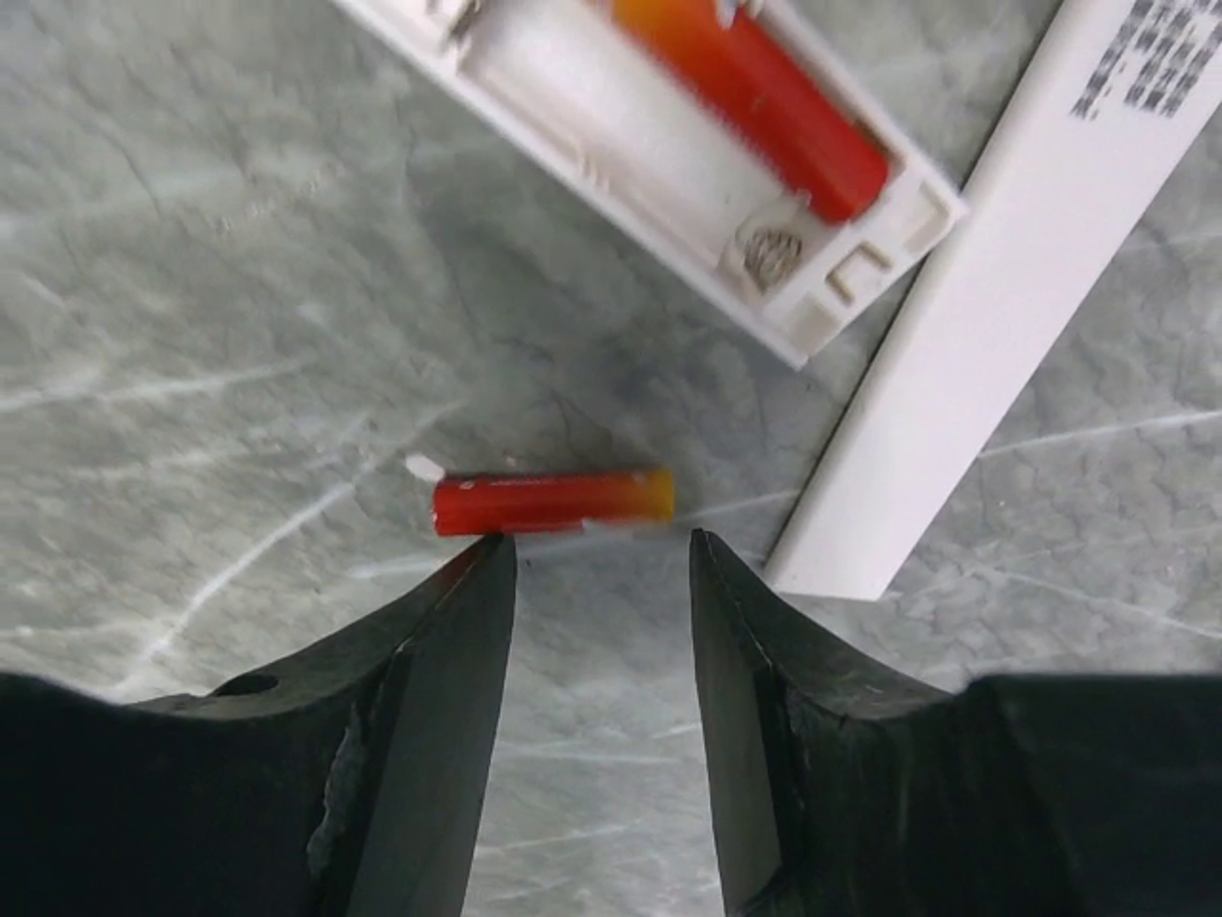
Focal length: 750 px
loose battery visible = yes
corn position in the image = not in view
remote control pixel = <592, 125>
